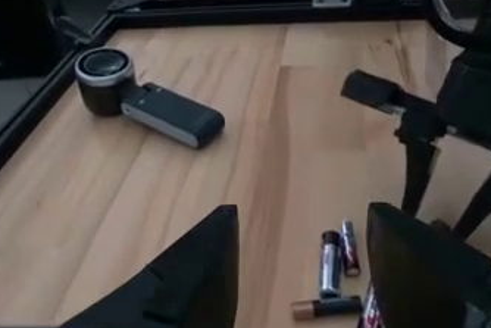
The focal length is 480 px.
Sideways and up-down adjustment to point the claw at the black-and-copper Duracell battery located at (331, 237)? That's 4.5 cm to the right and 12.0 cm down.
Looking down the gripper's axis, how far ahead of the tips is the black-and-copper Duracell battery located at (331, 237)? Around 19.5 cm forward.
